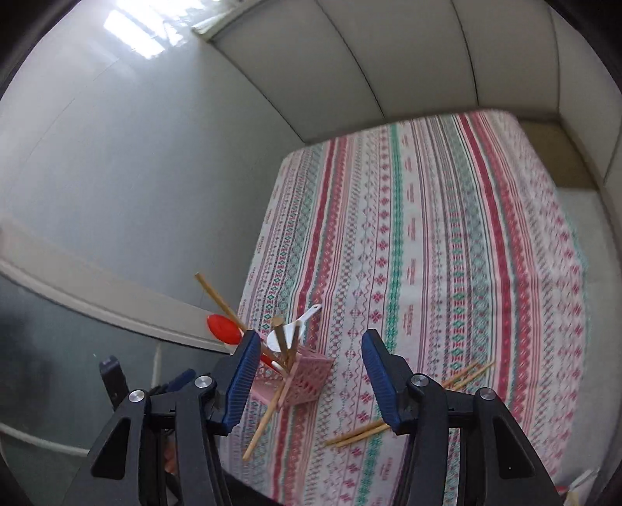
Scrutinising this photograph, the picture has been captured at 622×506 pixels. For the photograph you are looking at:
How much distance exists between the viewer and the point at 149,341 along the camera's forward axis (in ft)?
1.204

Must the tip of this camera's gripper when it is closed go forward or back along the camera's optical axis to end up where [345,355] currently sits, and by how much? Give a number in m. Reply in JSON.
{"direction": "forward", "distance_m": 0.201}

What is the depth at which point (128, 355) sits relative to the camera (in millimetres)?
327

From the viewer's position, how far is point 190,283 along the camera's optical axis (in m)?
0.572

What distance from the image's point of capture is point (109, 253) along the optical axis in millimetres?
379

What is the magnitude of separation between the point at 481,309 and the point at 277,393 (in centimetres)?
27.1

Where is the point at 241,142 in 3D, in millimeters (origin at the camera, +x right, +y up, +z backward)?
(-244, 449, -709)

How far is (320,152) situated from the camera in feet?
1.720

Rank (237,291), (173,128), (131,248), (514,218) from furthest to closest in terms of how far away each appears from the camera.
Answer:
(237,291) > (173,128) > (131,248) > (514,218)

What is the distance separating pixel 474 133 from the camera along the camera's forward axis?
331 millimetres

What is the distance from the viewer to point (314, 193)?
1.586 feet

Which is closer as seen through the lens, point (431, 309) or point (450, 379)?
point (450, 379)

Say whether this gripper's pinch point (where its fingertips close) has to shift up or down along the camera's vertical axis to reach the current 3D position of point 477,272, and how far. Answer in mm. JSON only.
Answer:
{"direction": "up", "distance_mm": 38}

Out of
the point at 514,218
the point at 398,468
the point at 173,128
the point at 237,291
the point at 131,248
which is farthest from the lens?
the point at 237,291

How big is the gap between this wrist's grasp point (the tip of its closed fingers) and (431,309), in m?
0.225

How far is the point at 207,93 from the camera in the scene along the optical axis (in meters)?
0.558

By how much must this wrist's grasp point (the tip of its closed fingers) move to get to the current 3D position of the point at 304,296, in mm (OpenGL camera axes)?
(-13, -2, -268)

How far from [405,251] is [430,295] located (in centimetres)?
8.0

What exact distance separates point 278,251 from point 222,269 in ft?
0.899

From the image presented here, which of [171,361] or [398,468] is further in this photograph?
[171,361]

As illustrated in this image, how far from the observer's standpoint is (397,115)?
773 mm

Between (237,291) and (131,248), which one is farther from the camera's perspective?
(237,291)

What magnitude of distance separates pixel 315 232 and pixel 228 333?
0.257 m

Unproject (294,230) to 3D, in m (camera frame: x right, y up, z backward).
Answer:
(-0.036, 0.085, -0.473)

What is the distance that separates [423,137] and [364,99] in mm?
527

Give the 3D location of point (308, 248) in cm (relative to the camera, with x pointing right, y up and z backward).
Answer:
(-0.8, 4.6, -43.9)

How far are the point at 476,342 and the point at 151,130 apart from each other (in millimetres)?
794
